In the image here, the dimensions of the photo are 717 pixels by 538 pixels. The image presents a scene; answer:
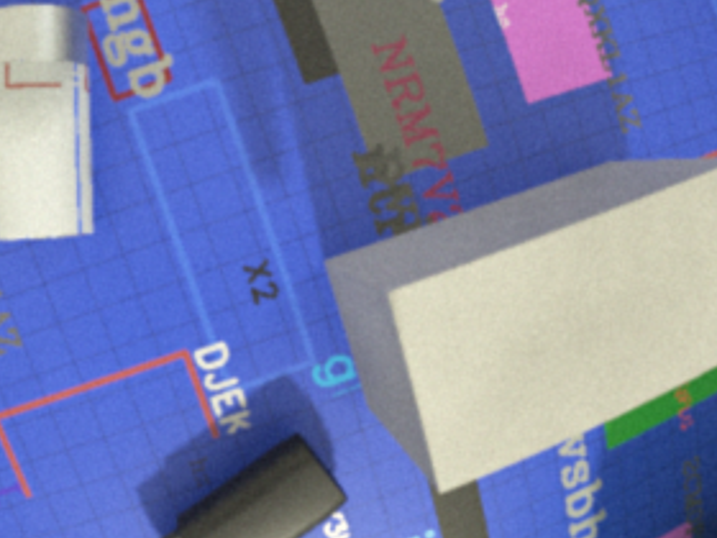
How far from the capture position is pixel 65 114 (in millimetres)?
137

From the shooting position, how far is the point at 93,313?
0.164 m

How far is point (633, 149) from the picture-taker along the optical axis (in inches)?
7.68

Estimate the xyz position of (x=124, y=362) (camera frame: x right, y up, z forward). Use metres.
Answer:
(-0.057, -0.023, 0.167)

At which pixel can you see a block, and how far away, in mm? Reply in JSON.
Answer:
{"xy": [554, 308], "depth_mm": 131}

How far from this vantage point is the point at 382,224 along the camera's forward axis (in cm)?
17.9

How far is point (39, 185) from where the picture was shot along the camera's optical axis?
0.134 m

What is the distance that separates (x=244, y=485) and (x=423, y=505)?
54 millimetres

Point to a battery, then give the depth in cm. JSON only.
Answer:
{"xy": [32, 121], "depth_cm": 13.2}

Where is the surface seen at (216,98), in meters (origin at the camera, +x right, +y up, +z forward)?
(-0.033, 0.041, 0.166)

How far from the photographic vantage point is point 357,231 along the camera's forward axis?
17.8cm

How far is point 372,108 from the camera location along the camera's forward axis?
6.90 inches

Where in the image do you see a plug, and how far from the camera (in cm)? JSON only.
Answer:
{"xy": [249, 518], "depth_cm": 16.3}

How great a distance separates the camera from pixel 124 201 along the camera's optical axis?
0.534 feet
